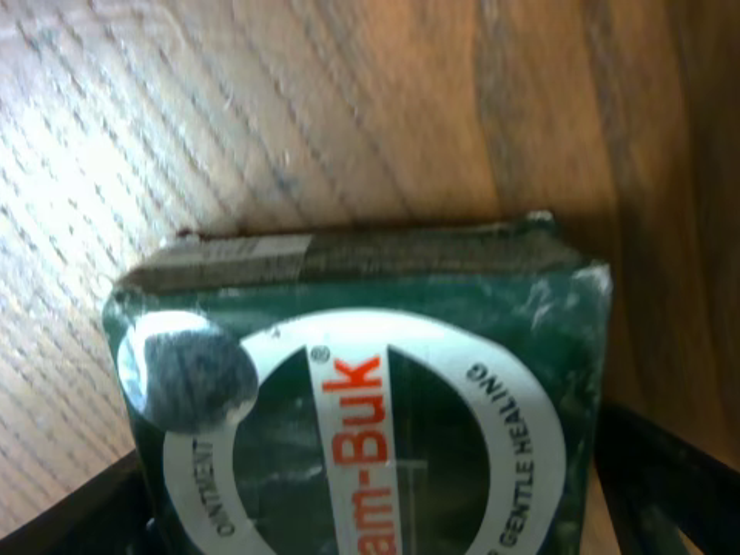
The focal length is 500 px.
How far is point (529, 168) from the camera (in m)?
0.077
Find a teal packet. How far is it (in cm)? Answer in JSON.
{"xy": [359, 369], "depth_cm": 6.2}
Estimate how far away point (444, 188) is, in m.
0.078
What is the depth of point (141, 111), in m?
0.073
